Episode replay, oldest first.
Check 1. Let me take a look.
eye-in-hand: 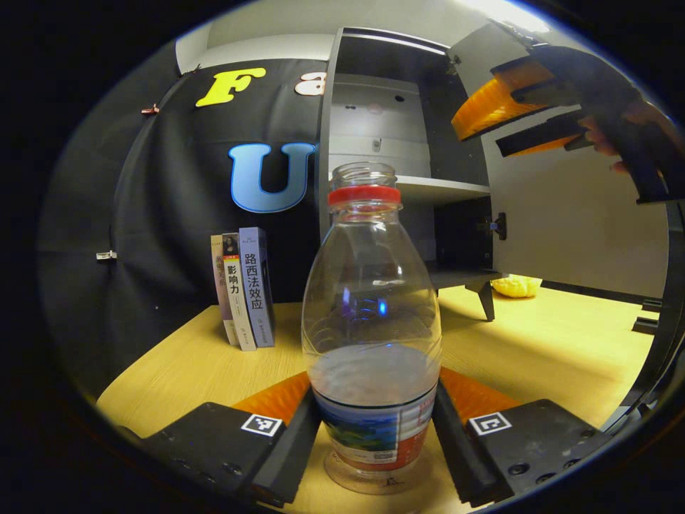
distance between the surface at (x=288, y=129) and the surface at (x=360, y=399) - 924 mm
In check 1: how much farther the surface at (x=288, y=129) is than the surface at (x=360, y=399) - 656 mm
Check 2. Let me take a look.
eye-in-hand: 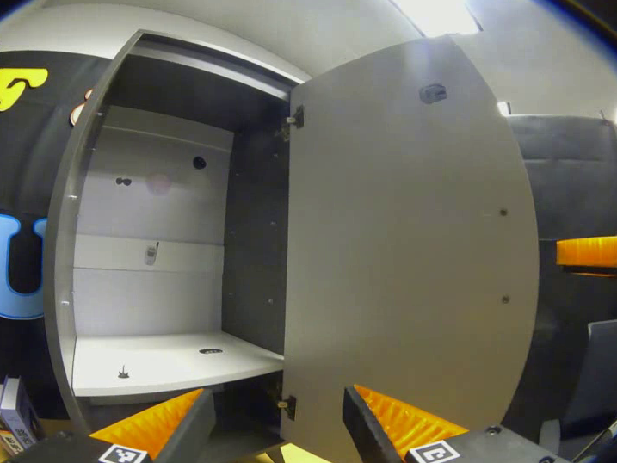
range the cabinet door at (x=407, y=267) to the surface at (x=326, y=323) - 152 mm
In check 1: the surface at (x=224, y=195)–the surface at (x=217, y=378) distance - 655 mm
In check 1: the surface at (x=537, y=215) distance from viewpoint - 283 mm
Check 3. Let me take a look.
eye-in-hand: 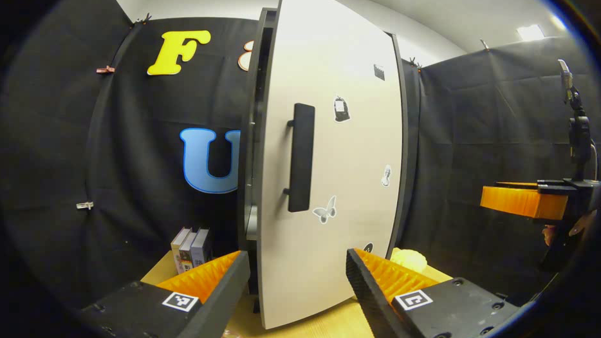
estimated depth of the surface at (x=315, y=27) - 282 mm
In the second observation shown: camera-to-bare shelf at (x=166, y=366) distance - 330 mm
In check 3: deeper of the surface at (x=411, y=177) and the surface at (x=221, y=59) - The surface at (x=411, y=177)
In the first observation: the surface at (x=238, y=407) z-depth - 82 mm
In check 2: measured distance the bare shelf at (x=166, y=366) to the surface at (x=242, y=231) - 356 mm
